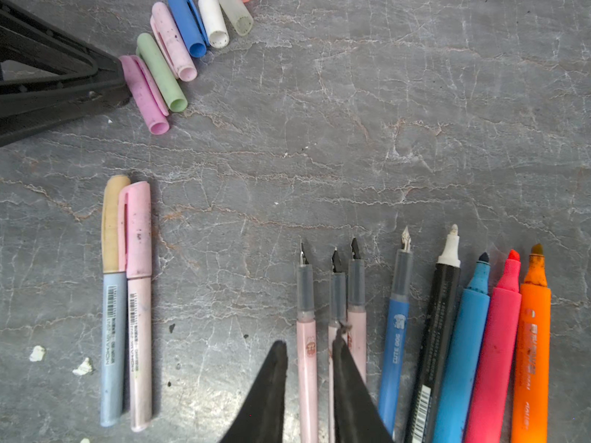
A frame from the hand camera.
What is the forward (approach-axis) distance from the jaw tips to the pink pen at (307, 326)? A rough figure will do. 2 inches
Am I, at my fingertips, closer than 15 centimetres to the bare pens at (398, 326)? yes
